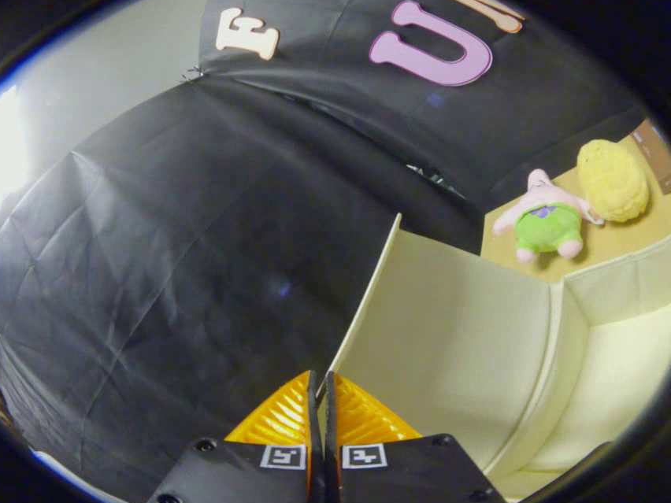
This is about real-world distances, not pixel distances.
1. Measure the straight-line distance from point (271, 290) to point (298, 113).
~26.0 inches.
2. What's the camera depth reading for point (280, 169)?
~25.6 inches.
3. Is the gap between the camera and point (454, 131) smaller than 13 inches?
Nope.
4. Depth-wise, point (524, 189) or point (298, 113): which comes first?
Point (524, 189).
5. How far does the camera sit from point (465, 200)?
~31.9 inches.
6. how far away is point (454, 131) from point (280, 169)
~20.7 inches.
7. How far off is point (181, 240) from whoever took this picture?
~20.3 inches.
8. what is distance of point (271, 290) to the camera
~20.9 inches.
